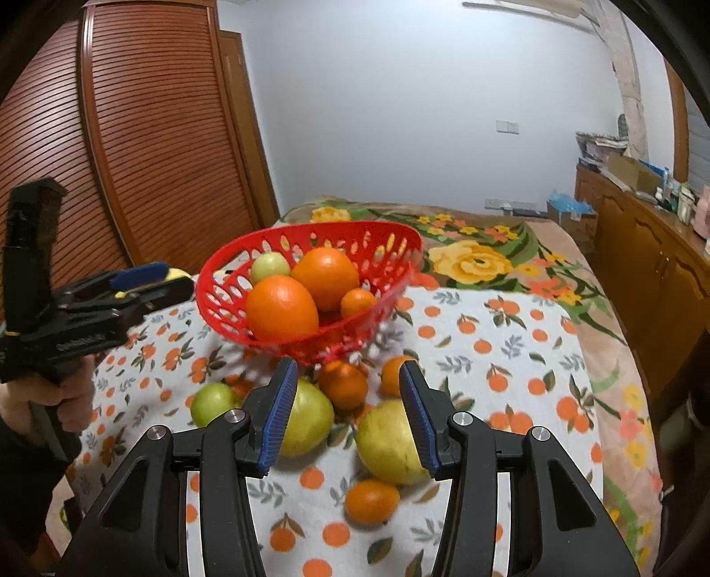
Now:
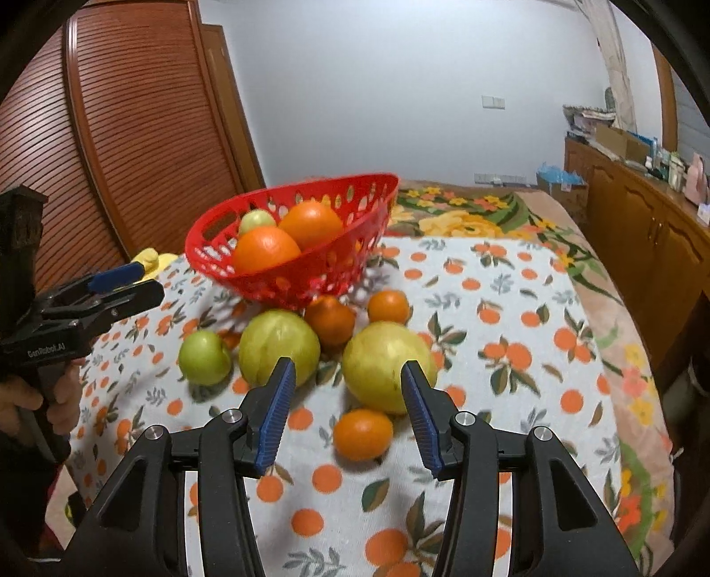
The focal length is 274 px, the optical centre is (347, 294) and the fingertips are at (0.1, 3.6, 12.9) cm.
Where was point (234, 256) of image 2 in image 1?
[246, 303]
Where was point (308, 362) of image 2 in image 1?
[322, 430]
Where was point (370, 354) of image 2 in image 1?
[386, 437]
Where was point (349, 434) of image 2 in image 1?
[359, 500]
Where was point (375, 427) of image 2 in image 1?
[383, 497]
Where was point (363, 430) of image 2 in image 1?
[372, 499]
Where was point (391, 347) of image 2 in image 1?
[406, 432]
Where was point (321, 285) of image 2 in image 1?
[337, 350]
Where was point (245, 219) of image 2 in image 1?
[258, 260]
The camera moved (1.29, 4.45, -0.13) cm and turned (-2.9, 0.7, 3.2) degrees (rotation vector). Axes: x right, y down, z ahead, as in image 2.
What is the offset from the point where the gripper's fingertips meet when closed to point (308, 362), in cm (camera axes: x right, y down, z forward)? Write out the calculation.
In image 1: (322, 430)
Lens distortion: too large to triangulate
Depth by eye ≈ 19.2 cm
Right of the camera ≈ -2.8 cm
Down from the camera ≈ 4.9 cm
Offset = (right, down, depth) − fingertips = (-2.8, 4.9, 19.2) − (0.1, 3.6, 12.9) = (-2.9, 1.3, 6.3) cm
If I closed now, would that point be between the fingertips? no
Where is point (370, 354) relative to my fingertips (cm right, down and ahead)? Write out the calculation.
In image 1: (386, 437)
Lens distortion: too large to triangulate
Depth by eye ≈ 15.9 cm
Right of the camera = (x − centre x) × depth / focal length = (370 − 347) × 15.9 / 274 = 1.3 cm
Down from the camera = (y − centre y) × depth / focal length = (354 − 294) × 15.9 / 274 = 3.5 cm
Offset = (right, down, depth) − fingertips = (1.3, 3.5, 15.9) − (0.1, 3.6, 12.9) = (1.2, -0.1, 3.0) cm
If I closed now, would that point be between the fingertips? no
